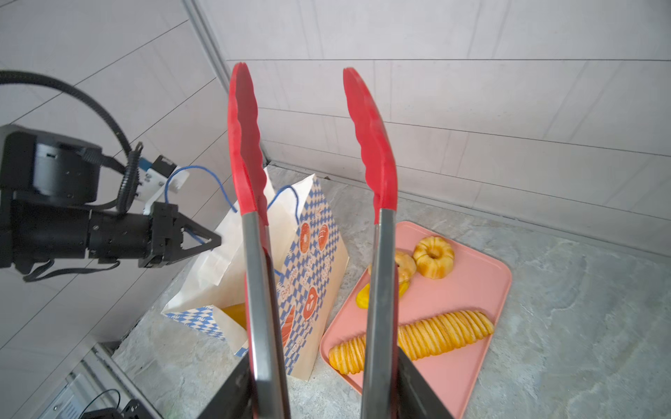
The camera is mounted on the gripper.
Q1. The long ridged baguette at (435, 332) within 100 cm of the fingers' ends? (yes/no)
A1. yes

